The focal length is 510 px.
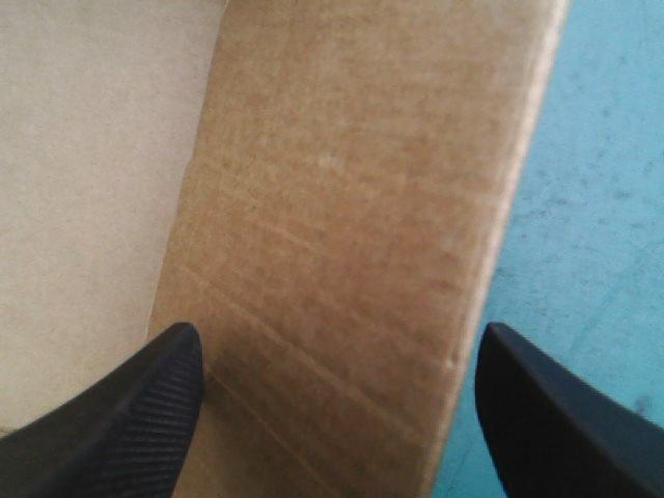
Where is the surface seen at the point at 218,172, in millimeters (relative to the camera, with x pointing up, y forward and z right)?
(16, 156, -34)

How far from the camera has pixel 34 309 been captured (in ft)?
0.641

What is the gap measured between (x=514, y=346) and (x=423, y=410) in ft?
0.114

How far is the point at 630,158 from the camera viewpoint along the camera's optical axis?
0.177 metres

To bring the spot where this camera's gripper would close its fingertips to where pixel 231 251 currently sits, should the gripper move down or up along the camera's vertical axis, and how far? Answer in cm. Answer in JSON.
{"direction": "up", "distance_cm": 2.5}

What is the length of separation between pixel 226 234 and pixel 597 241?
12.7 cm

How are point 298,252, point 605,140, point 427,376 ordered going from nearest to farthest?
point 427,376
point 298,252
point 605,140

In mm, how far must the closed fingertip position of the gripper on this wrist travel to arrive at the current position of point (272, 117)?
62

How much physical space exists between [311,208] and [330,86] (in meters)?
0.027

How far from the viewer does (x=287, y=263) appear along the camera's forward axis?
0.371ft

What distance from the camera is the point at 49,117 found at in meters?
0.190

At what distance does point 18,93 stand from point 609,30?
21.0 centimetres

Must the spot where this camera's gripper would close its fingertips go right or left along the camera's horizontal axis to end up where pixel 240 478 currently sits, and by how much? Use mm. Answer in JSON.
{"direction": "left", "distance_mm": 22}

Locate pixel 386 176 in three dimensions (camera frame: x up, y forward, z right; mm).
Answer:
(9, 92, 10)

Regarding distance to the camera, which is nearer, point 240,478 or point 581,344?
point 240,478

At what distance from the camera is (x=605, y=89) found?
17.7cm

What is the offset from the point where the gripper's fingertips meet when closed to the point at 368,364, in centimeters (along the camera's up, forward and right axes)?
(0.8, -3.3, 0.5)

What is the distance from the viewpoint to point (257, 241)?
126 mm

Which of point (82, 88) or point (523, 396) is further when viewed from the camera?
point (82, 88)

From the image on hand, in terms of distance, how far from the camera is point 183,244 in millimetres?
172

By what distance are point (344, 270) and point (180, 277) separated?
0.090 m

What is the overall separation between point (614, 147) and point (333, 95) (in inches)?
4.66

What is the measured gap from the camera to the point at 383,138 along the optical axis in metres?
0.094

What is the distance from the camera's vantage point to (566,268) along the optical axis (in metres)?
0.181

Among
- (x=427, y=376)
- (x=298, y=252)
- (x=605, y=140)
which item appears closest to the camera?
(x=427, y=376)

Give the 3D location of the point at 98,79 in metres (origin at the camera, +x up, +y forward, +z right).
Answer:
(0.053, 0.188, -0.085)
